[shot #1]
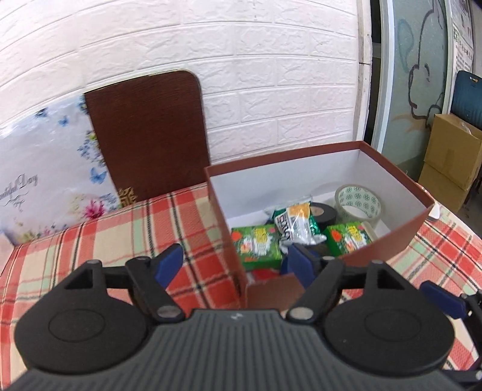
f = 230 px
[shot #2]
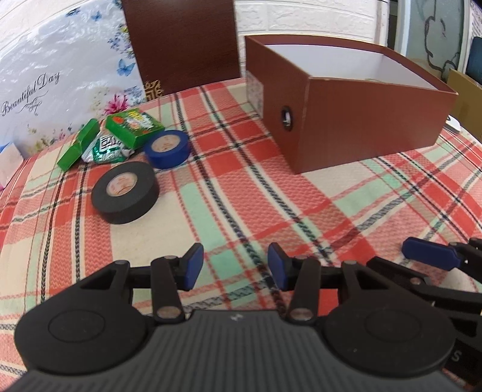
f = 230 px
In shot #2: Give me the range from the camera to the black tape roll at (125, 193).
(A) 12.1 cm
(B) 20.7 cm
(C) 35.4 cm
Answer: (B) 20.7 cm
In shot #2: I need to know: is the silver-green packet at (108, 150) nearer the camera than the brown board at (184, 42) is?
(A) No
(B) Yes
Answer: (B) Yes
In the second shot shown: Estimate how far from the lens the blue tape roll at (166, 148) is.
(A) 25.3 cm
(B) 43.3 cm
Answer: (A) 25.3 cm
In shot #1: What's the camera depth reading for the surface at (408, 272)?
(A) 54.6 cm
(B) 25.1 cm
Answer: (B) 25.1 cm
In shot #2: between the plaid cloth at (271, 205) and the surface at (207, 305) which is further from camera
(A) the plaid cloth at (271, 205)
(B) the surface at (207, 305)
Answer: (A) the plaid cloth at (271, 205)
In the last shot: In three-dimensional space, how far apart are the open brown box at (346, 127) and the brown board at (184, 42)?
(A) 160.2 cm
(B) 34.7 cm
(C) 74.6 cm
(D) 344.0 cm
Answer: (B) 34.7 cm
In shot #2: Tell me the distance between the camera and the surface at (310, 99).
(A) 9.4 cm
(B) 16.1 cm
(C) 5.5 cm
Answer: (B) 16.1 cm
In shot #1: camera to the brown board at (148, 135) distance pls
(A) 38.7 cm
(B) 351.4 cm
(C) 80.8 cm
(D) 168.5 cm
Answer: (A) 38.7 cm
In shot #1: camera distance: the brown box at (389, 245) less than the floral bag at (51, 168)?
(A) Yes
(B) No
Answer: (A) Yes
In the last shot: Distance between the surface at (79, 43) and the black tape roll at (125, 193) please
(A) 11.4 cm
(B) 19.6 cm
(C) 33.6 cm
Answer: (C) 33.6 cm
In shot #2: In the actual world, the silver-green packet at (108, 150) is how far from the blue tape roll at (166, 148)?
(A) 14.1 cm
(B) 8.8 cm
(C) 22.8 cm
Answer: (B) 8.8 cm
